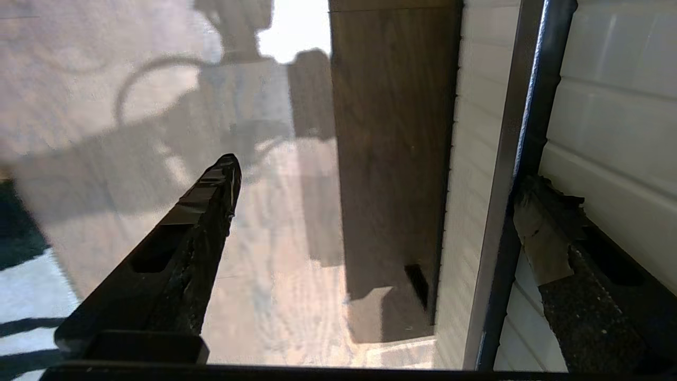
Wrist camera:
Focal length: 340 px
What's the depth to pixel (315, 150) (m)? 0.392 m.
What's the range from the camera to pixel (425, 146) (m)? 0.405 m.
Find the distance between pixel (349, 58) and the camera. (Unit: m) 0.351 m.
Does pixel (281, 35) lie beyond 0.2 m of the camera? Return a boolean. True
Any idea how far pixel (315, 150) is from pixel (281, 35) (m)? 0.124 m.
